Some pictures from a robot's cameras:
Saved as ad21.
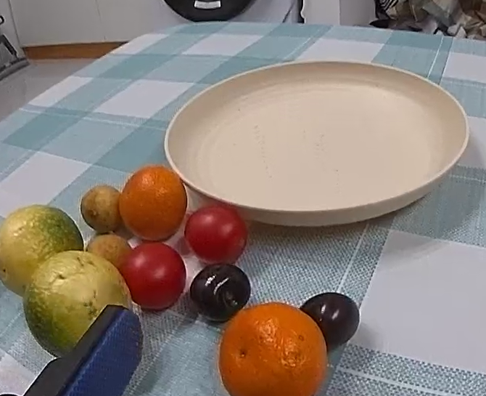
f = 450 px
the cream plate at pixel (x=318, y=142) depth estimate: 29.8 centimeters
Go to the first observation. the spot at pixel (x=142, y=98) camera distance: 41.9 centimeters
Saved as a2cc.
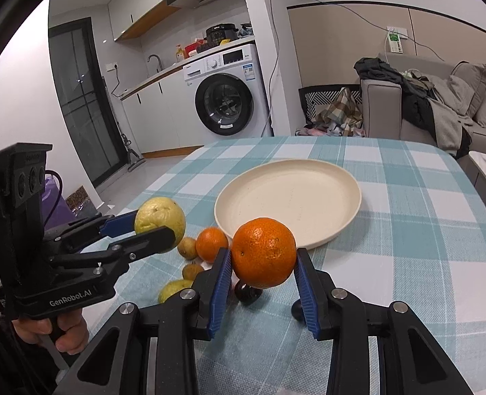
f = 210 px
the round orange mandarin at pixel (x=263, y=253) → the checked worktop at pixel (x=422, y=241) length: 20.6 centimeters
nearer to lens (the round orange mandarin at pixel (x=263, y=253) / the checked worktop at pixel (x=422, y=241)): The round orange mandarin
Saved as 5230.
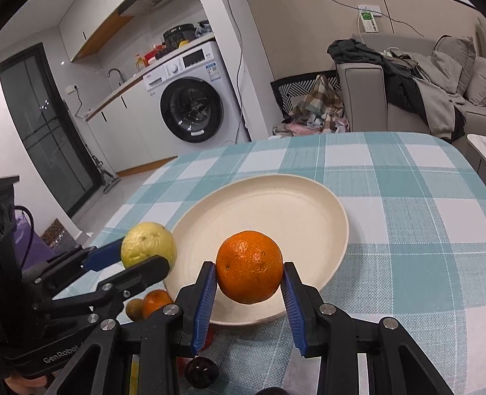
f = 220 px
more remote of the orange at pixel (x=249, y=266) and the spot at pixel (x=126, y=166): The spot at pixel (x=126, y=166)
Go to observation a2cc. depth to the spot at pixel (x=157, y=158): 224.1 centimeters
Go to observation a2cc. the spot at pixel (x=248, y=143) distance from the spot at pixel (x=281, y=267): 47.8 centimeters
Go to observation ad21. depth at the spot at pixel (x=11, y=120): 44.0 centimeters
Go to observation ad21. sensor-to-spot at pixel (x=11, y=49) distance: 215.8 centimeters
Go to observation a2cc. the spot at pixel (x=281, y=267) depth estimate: 10.1 centimeters
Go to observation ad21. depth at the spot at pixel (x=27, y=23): 210.3 centimeters
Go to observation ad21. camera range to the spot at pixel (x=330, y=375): 16.6 centimeters
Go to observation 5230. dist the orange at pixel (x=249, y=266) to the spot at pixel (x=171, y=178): 40.0 centimeters
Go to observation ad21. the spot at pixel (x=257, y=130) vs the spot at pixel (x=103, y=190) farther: The spot at pixel (x=257, y=130)
